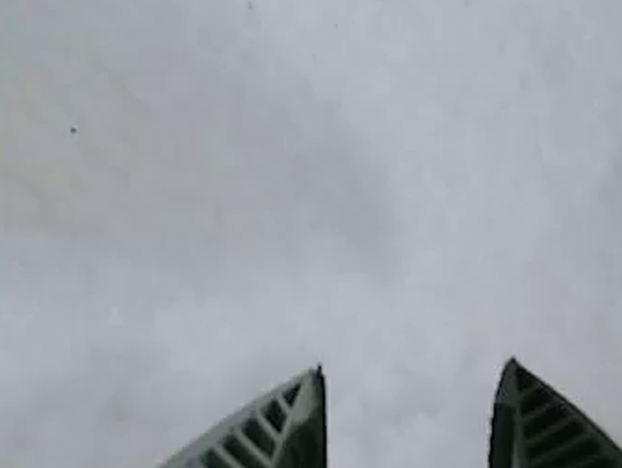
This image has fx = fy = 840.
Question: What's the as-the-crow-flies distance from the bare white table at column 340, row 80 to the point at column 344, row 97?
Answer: 0.003 meters

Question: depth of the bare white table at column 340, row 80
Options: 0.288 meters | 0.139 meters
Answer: 0.139 meters

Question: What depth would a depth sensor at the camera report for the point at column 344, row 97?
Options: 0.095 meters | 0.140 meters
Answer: 0.140 meters

